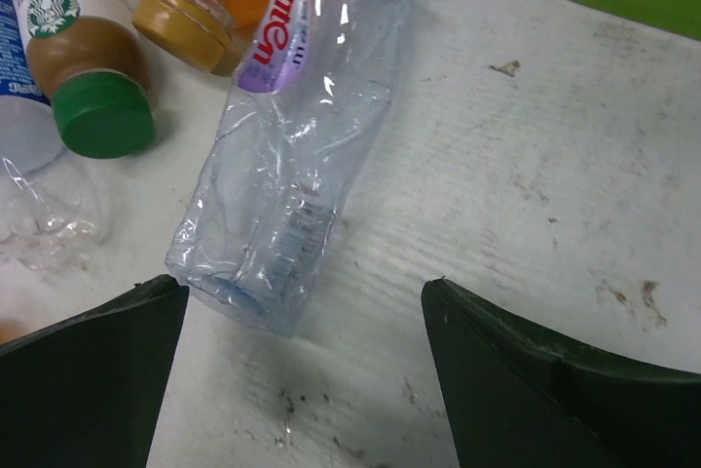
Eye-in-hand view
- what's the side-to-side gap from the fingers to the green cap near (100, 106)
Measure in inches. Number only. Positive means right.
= -3.4
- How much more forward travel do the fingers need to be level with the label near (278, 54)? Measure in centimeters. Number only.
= 7.2
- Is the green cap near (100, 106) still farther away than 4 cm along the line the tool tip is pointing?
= yes
